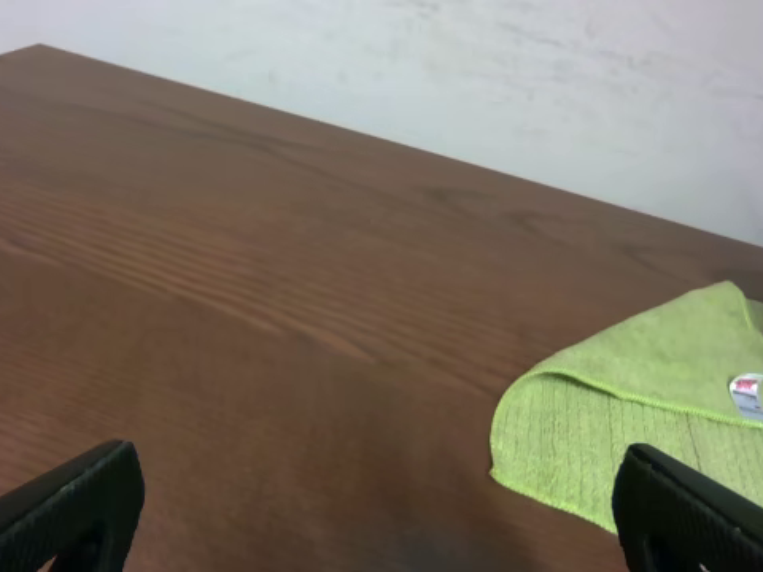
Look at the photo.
What's the approach-axis offset to the cloth at (633, 388) from the fingertips? 21.3 cm
what's the side-to-side gap from the fingers to the white tag 27.8 cm to the right
how much do we shift the wrist sideways to center the fingers on the cloth at (633, 388) 17.6 cm to the right
Let me know the depth of the white tag. 38.2 cm
